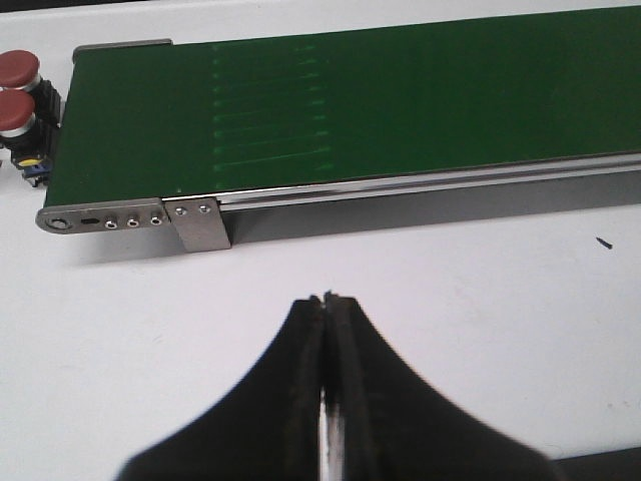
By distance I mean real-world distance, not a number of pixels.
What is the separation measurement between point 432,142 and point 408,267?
0.095 meters

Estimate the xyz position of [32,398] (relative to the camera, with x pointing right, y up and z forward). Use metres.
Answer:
(-0.189, -0.118, 0.323)

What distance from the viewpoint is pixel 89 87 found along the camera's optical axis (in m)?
0.374

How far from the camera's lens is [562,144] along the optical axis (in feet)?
1.122

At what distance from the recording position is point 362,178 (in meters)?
0.329

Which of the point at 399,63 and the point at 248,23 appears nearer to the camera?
the point at 399,63

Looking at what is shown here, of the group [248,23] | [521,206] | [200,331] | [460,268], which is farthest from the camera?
[248,23]

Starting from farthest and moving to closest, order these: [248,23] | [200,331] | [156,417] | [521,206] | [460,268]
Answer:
[248,23] → [521,206] → [460,268] → [200,331] → [156,417]

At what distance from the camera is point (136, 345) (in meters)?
0.341

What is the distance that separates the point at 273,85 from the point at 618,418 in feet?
1.072

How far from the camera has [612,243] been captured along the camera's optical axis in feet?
1.255

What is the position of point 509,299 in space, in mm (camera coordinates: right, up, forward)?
(136, -59, 358)

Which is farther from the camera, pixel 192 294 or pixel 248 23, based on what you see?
pixel 248 23

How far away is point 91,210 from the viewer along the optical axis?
31.6 cm

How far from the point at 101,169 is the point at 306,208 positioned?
0.154m

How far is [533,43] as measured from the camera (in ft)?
1.302

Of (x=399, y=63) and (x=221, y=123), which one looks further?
(x=399, y=63)

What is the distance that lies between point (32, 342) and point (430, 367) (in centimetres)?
27.4

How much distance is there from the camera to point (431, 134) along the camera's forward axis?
1.143 feet

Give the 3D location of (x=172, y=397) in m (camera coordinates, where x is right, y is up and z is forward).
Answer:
(-0.097, -0.117, 0.323)

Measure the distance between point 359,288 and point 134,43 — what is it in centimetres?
26.4

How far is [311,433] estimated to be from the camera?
0.074m

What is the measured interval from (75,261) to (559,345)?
0.356m
